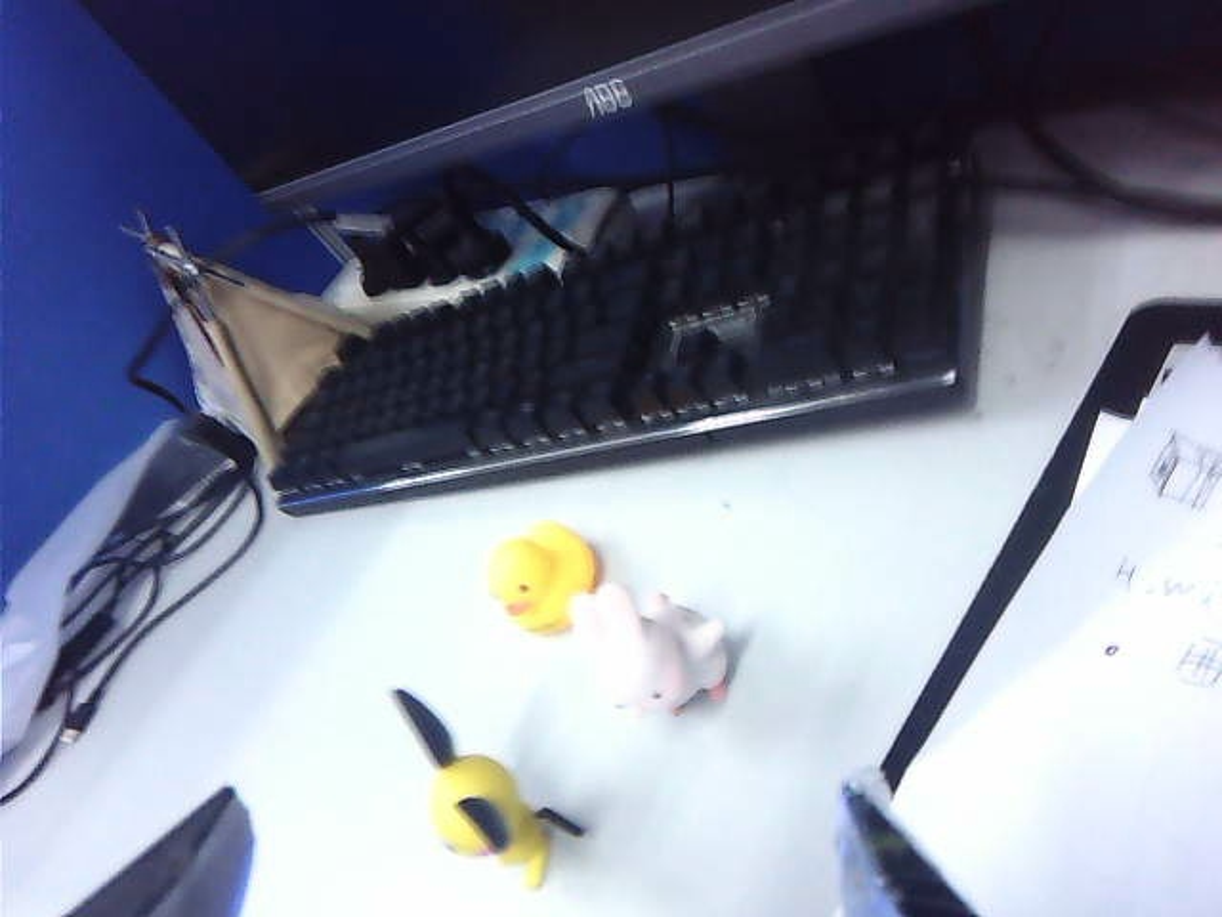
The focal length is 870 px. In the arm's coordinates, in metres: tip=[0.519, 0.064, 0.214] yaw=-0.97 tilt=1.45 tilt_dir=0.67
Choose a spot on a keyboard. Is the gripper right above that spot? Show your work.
Keyboard: pixel (631, 352)
Going straight down, the gripper lands: below the picture
Gap right in the picture ≈ -0.058 m
Gap up in the picture ≈ 0.293 m
Picture right, in the arm's axes = (cos(yaw), sin(yaw)) = (cos(-0.97), sin(-0.97)) = (0.565, -0.825)
Picture up, in the arm's axes = (-sin(yaw), cos(yaw)) = (0.825, 0.565)
Move = gap right × picture right + gap up × picture up = -0.058 × (0.565, -0.825) + 0.293 × (0.825, 0.565) = (0.209, 0.213) m
Target = tip + move = (0.519, 0.064) + (0.209, 0.213) = (0.728, 0.277) m
Length of the move = √(0.209² + 0.213²) = 0.298 m
Lined up (within 0.02 m)? 0.298 ≥ 0.02, so no
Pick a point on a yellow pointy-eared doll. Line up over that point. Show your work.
Yellow pointy-eared doll: pixel (480, 799)
Going straight down, the gripper lands: below the picture
Gap right in the picture ≈ -0.109 m
Gap up in the picture ≈ 0.085 m
Picture right, in the arm's axes = (cos(yaw), sin(yaw)) = (cos(-0.97), sin(-0.97)) = (0.565, -0.825)
Picture up, in the arm's axes = (-sin(yaw), cos(yaw)) = (0.825, 0.565)
Move = gap right × picture right + gap up × picture up = -0.109 × (0.565, -0.825) + 0.085 × (0.825, 0.565) = (0.009, 0.138) m
Target = tip + move = (0.519, 0.064) + (0.009, 0.138) = (0.528, 0.202) m
Length of the move = √(0.009² + 0.138²) = 0.138 m
Already lined up (within 0.02 m)? 0.138 ≥ 0.02, so no
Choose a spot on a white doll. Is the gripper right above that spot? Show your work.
White doll: pixel (650, 652)
Going straight down, the gripper lands: below the picture
Gap right in the picture ≈ -0.049 m
Gap up in the picture ≈ 0.116 m
Picture right, in the arm's axes = (cos(yaw), sin(yaw)) = (cos(-0.97), sin(-0.97)) = (0.565, -0.825)
Picture up, in the arm's axes = (-sin(yaw), cos(yaw)) = (0.825, 0.565)
Move = gap right × picture right + gap up × picture up = -0.049 × (0.565, -0.825) + 0.116 × (0.825, 0.565) = (0.068, 0.106) m
Target = tip + move = (0.519, 0.064) + (0.068, 0.106) = (0.587, 0.170) m
Length of the move = √(0.068² + 0.106²) = 0.126 m
Lined up (within 0.02 m)? 0.126 ≥ 0.02, so no
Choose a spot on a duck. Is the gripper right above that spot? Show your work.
Duck: pixel (539, 575)
Going straight down, the gripper lands: below the picture
Gap right in the picture ≈ -0.109 m
Gap up in the picture ≈ 0.189 m
Picture right, in the arm's axes = (cos(yaw), sin(yaw)) = (cos(-0.97), sin(-0.97)) = (0.565, -0.825)
Picture up, in the arm's axes = (-sin(yaw), cos(yaw)) = (0.825, 0.565)
Move = gap right × picture right + gap up × picture up = -0.109 × (0.565, -0.825) + 0.189 × (0.825, 0.565) = (0.094, 0.197) m
Target = tip + move = (0.519, 0.064) + (0.094, 0.197) = (0.613, 0.261) m
Length of the move = √(0.094² + 0.197²) = 0.218 m
Lined up (within 0.02 m)? 0.218 ≥ 0.02, so no
